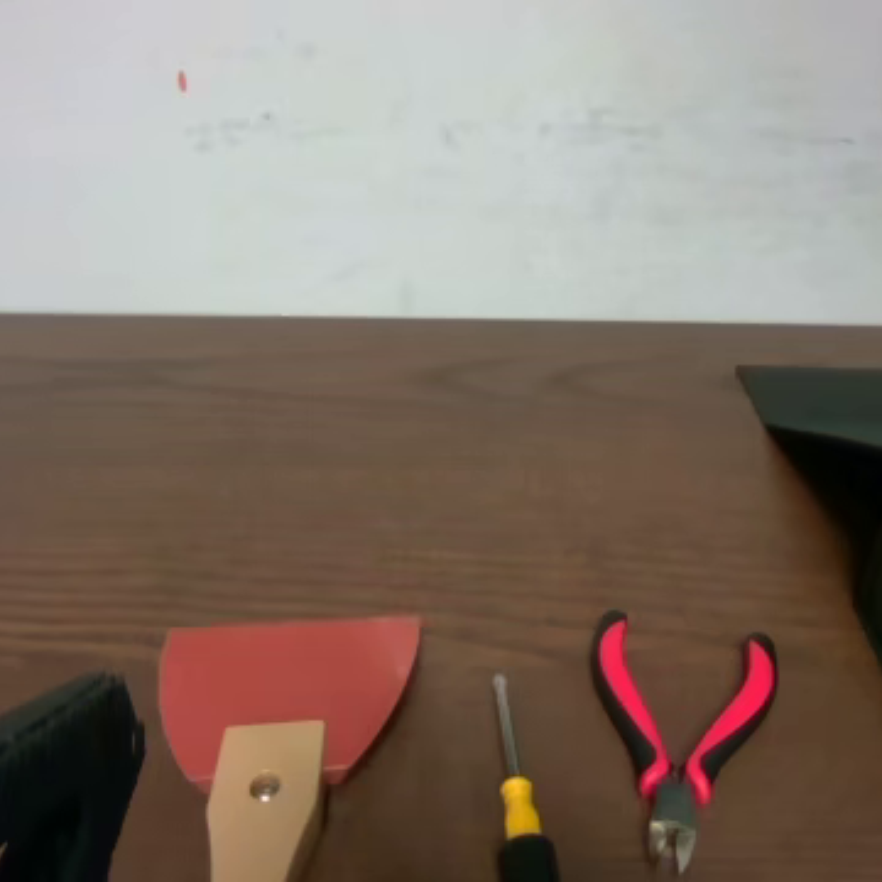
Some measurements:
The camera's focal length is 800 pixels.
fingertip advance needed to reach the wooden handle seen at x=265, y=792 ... 11.0 cm
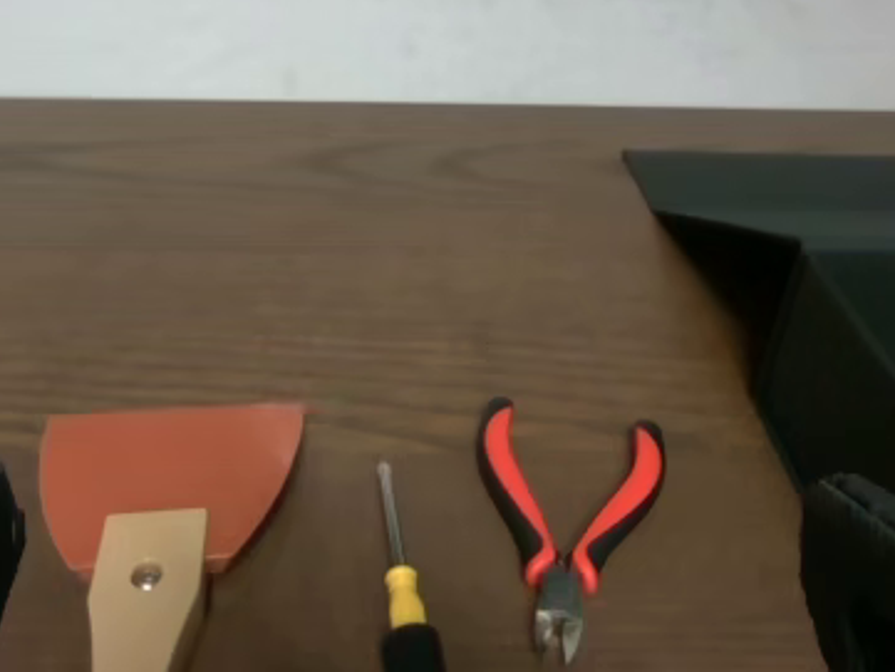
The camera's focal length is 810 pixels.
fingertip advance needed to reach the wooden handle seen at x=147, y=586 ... 10.7 cm
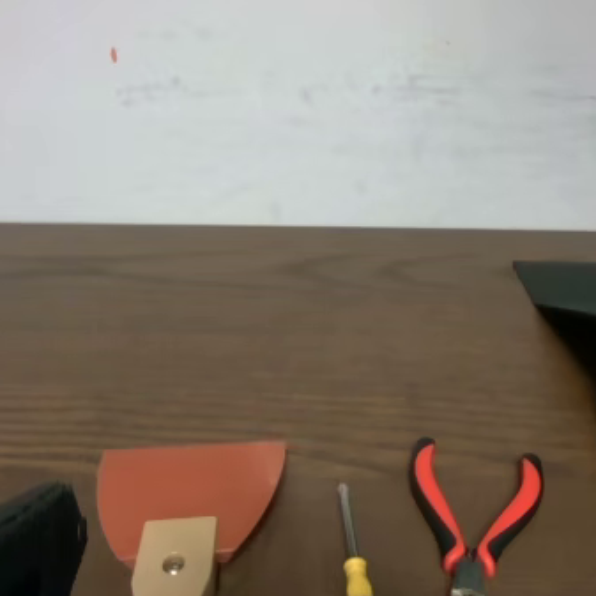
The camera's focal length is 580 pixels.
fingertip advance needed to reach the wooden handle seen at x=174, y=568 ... 11.0 cm
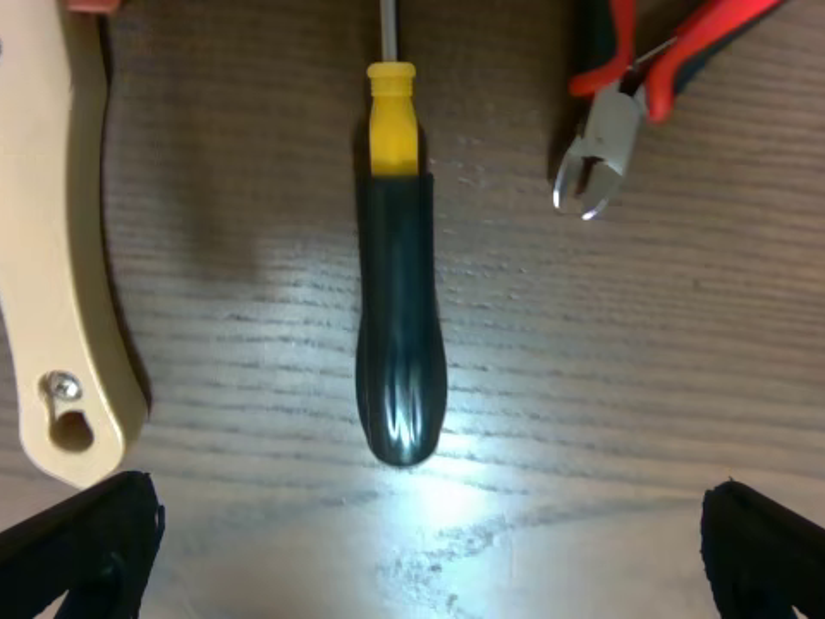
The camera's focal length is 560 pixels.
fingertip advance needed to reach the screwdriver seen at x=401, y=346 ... 4.5 cm
